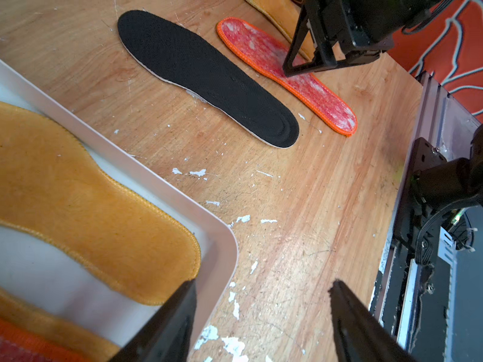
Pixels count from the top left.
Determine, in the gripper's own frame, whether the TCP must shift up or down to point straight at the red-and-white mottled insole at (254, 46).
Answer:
up
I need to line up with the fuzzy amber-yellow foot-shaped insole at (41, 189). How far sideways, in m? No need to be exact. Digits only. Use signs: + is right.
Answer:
-0.16
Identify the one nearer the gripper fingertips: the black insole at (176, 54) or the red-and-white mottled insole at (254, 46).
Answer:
black insole
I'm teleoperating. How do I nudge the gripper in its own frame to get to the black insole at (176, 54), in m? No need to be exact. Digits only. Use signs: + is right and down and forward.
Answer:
(-0.10, -0.10, 0.21)
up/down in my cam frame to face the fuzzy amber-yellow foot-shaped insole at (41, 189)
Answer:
up
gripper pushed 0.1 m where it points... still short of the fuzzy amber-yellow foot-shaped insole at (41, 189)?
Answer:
Nope.
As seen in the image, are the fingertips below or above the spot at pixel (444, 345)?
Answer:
Above.
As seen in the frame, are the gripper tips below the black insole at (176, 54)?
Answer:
Yep.
